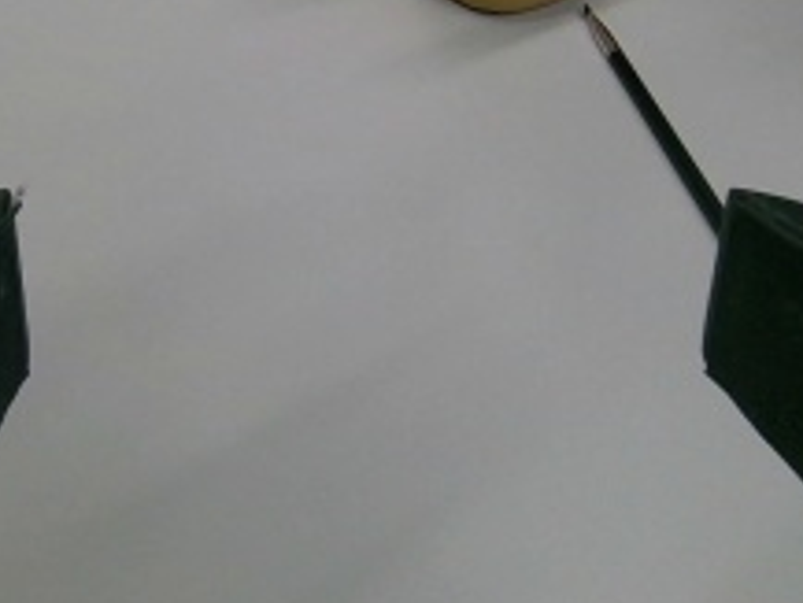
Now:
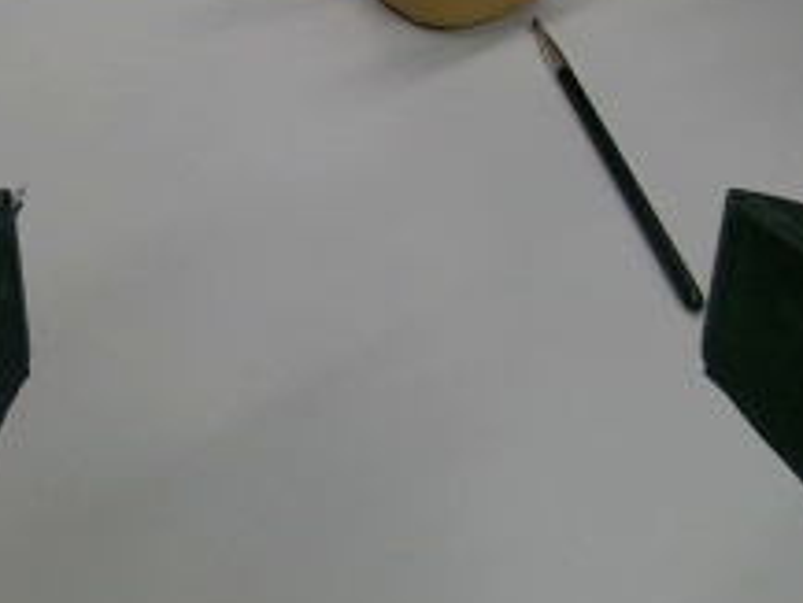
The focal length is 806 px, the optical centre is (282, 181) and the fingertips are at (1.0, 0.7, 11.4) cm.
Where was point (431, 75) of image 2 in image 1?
[481, 60]
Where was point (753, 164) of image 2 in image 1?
out of view
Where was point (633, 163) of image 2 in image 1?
[688, 145]
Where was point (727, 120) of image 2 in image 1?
[779, 105]
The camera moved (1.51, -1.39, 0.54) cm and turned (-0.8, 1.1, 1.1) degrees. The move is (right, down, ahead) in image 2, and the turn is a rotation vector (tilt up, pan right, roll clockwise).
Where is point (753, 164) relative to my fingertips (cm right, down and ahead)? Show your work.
Match in image 1: out of view, so can't triangulate
Depth by eye ≈ 28.7 cm
Right of the camera = (x - centre x) × depth / focal length = (753 - 282) × 28.7 / 806 = 16.8 cm
Down from the camera = (y - centre y) × depth / focal length = (164 - 181) × 28.7 / 806 = -0.6 cm
Offset = (right, down, depth) - fingertips = (16.8, -0.6, 28.7) - (1.0, 0.7, 11.4) = (15.8, -1.3, 17.3) cm
Would the fingertips close on that exact spot? no
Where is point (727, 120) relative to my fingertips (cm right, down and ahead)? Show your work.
Match in image 1: (779, 105)
Lens distortion: small
Corrected for the turn = (779, 105) rotated by (0.8, -1.1, -1.1) degrees = (757, 85)
Disparity in y = 85 - 120 = -35 px
Pixels from centre = 85 - 181 = -96 px
Depth = (focal length × move down - pixels from centre × move ahead) / disparity = (806 × (-1.39) - (-96) × 0.54) / (-35) = (-1120.34 - (-51.84)) / (-35) = -1068.5 / (-35) = 30.5 cm
Right of the camera = (x - centre x) × depth / focal length = (727 - 282) × 30.5 / 806 = 16.8 cm
Down from the camera = (y - centre y) × depth / focal length = (120 - 181) × 30.5 / 806 = -2.3 cm
Offset = (right, down, depth) - fingertips = (16.8, -2.3, 30.5) - (1.0, 0.7, 11.4) = (15.8, -3.0, 19.1) cm
Would the fingertips close on that exact spot? no
